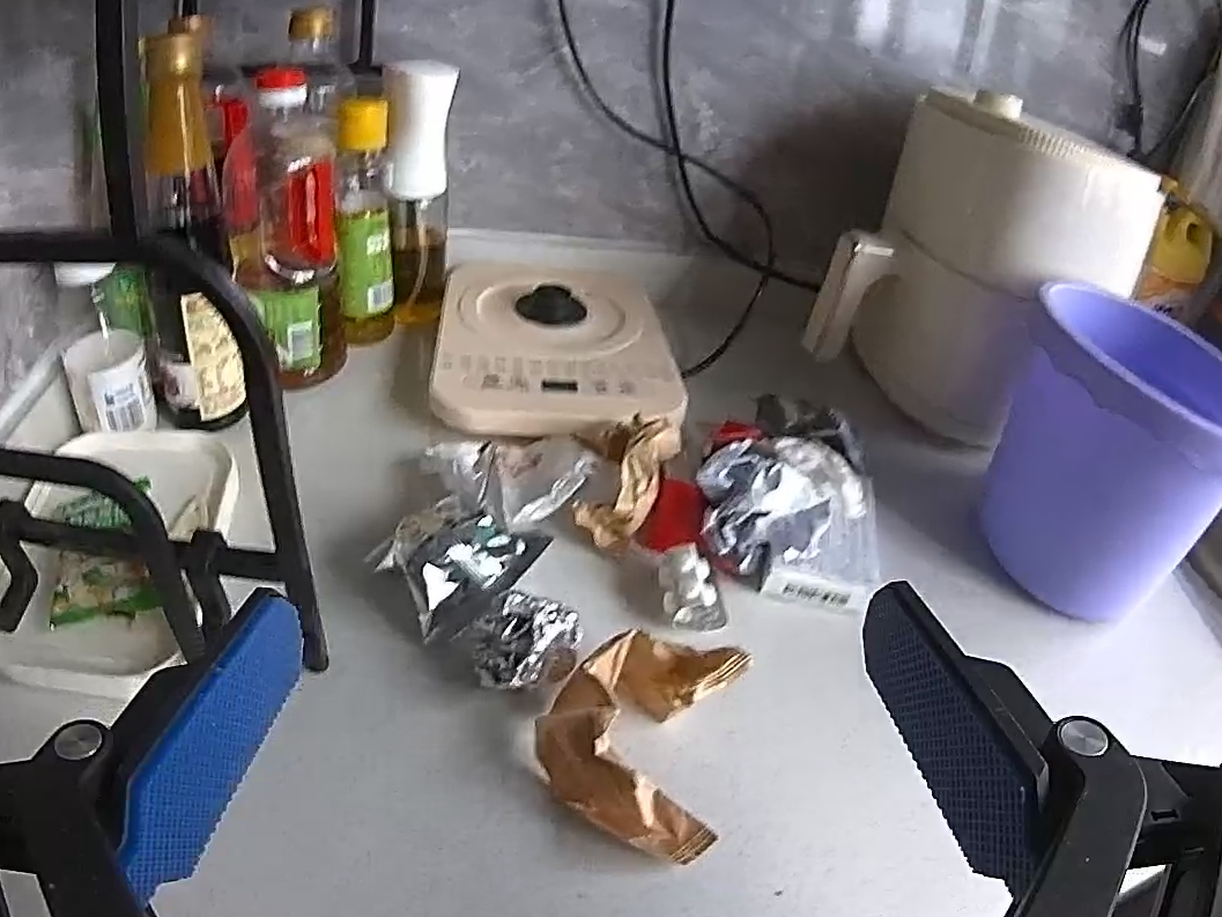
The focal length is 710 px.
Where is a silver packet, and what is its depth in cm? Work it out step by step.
Pixel: (524, 642)
Opposite edges: (491, 603), (555, 681)
Apparent size = √((555 − 491)² + (681 − 603)²) = 101 px
Actual size ≈ 4.4 cm
Depth = focal length × actual size / apparent size = 710 × 4.4 / 101 = 30.9 cm
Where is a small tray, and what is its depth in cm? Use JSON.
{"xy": [106, 657], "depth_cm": 25.3}
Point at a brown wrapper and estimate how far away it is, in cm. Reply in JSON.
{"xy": [666, 678], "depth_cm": 28.5}
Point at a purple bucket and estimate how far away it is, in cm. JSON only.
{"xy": [1134, 433], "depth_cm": 28.6}
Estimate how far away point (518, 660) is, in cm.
28.3
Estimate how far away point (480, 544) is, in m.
0.317
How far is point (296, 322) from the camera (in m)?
0.442
